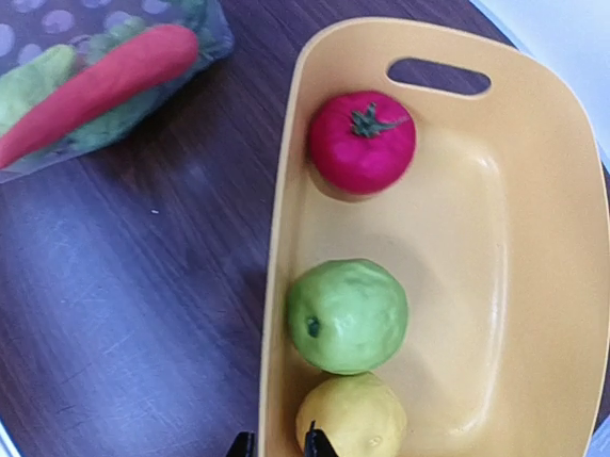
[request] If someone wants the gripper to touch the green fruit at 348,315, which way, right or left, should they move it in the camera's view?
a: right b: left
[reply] a: right
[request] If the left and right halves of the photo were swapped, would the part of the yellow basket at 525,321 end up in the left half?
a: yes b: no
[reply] a: yes
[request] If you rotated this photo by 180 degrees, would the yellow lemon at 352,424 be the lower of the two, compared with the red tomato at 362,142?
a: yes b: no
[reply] b: no
